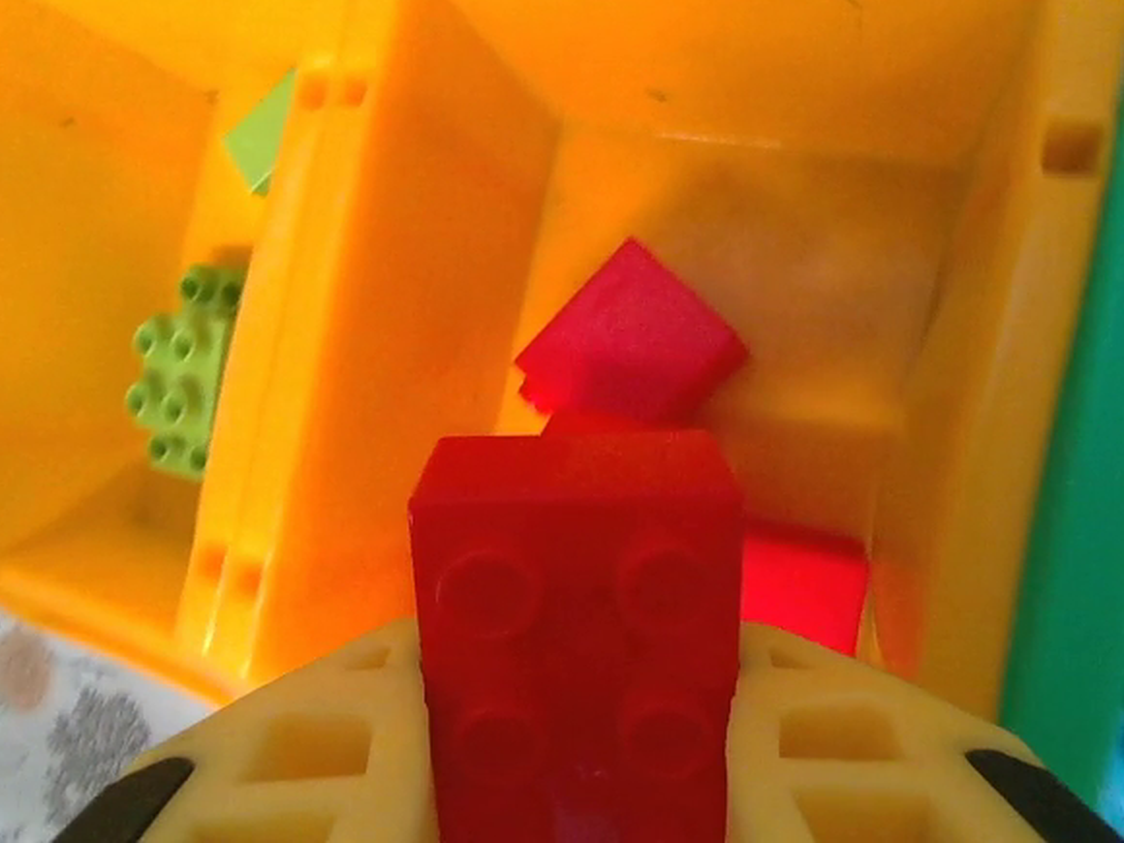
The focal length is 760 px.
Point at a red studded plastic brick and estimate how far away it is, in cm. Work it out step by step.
Position in the image: (580, 592)
Endpoints: (421, 633), (737, 633)
Size in the image = 737 − 421 = 316 px
Physical size ≈ 3.0 cm
Distance = focal length × physical size ÷ size in the image = 760 × 3.0 ÷ 316 = 7.2 cm
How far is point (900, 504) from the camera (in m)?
0.140
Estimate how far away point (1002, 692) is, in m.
0.095
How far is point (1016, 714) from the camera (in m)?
0.093
